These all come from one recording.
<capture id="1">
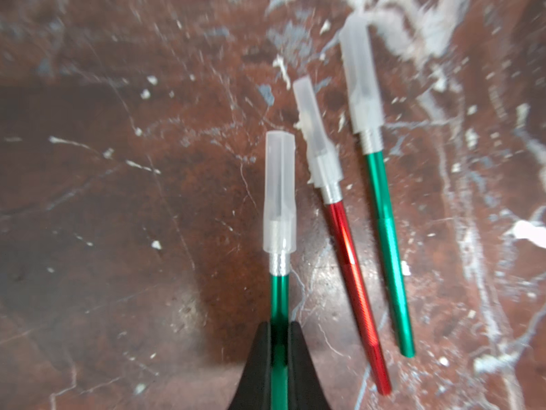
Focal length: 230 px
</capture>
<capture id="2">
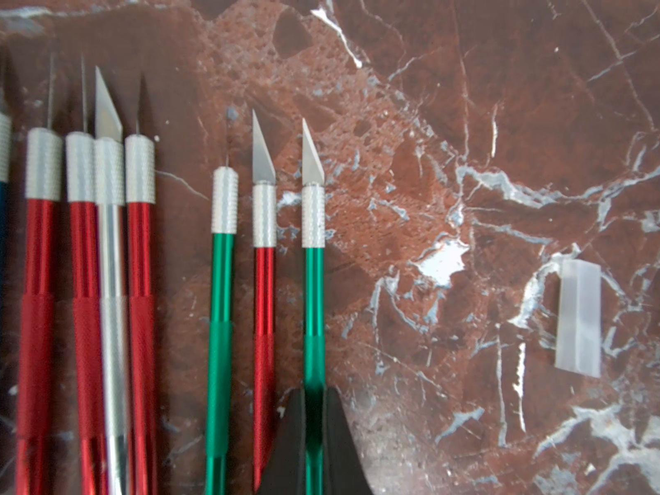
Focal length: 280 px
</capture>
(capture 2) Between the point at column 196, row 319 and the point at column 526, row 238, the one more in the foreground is the point at column 196, row 319.
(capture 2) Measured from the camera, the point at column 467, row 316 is 112 mm away.
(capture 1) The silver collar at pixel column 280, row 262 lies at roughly 85 mm from the camera.
